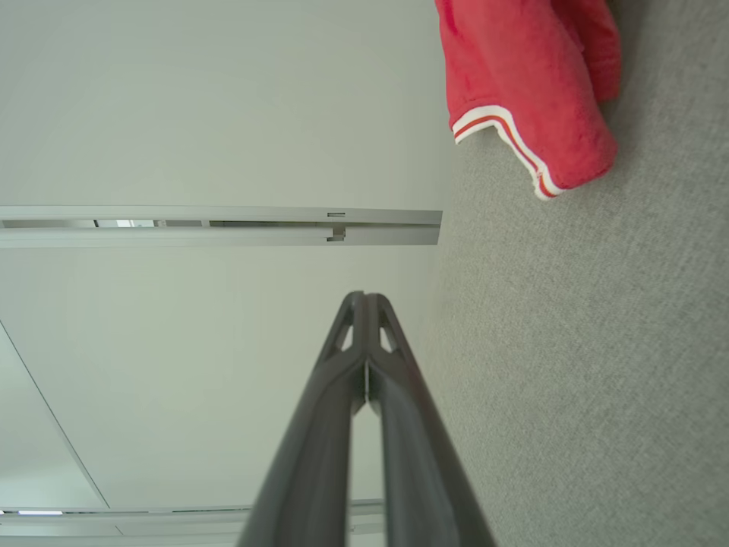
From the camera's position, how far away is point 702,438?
0.419 feet

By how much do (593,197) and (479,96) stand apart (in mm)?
99

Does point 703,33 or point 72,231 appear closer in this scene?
point 703,33

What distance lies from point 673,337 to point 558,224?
80 millimetres

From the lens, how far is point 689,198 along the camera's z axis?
5.11 inches

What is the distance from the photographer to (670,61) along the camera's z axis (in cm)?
13.3

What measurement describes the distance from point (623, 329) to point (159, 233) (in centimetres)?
67.1

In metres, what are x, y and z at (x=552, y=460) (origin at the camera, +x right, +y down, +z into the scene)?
(0.104, 0.103, 0.208)

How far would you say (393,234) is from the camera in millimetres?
727

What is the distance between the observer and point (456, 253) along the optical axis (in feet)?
1.130

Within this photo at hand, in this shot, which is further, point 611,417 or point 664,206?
point 611,417

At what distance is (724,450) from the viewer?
0.393ft

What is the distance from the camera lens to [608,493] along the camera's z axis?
0.554 ft

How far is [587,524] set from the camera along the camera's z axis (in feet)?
0.600

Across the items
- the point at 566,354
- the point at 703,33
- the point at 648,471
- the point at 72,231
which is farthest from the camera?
the point at 72,231

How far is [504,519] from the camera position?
0.261 m

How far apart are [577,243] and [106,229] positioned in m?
0.701

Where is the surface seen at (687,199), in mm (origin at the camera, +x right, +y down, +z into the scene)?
(113, -26, 130)

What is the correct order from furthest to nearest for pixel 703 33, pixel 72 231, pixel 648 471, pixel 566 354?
1. pixel 72 231
2. pixel 566 354
3. pixel 648 471
4. pixel 703 33

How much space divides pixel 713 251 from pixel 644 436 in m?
0.078

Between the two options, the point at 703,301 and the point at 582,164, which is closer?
the point at 703,301

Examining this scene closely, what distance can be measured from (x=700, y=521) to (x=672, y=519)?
0.012m

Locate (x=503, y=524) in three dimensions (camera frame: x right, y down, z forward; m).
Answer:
(0.098, 0.178, 0.263)
